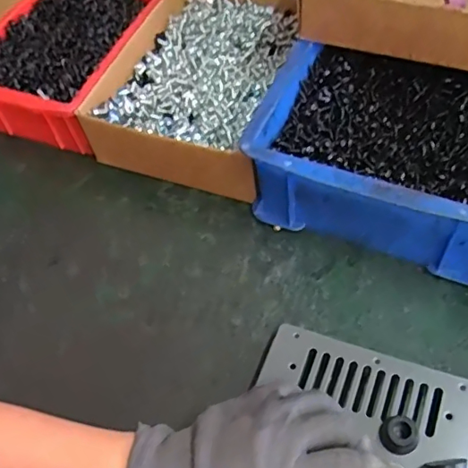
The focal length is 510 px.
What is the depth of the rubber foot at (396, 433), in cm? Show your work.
Edges: (378, 435), (419, 435)
Real size ≈ 2.6 cm
Apparent size = 419 − 378 = 41 px
Depth = focal length × real size ÷ apparent size = 510 × 2.6 ÷ 41 = 32.3 cm
